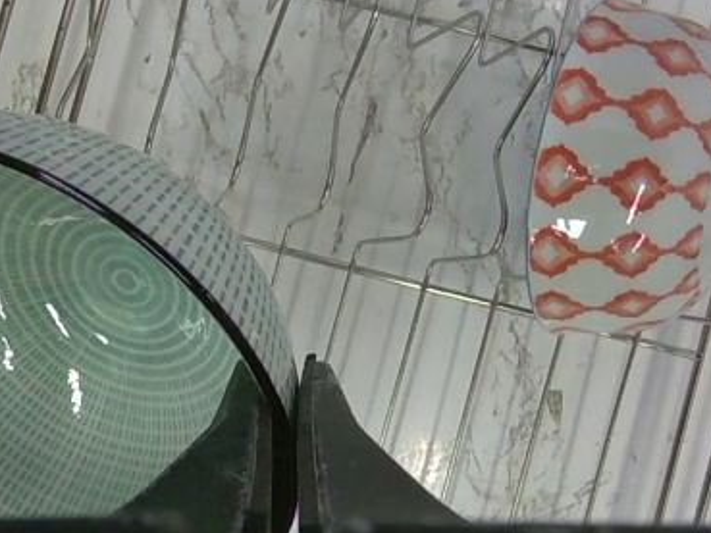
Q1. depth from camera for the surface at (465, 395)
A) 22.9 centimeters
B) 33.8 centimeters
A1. B

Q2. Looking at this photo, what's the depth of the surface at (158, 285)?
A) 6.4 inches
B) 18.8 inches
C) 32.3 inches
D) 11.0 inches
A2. A

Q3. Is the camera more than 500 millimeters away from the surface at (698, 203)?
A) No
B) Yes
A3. A

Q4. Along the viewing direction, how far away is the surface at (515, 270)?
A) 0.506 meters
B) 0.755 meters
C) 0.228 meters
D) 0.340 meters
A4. D

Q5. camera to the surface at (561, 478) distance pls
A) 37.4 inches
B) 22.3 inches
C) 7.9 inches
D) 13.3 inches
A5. D

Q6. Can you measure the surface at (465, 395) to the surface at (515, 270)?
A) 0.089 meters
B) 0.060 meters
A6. B

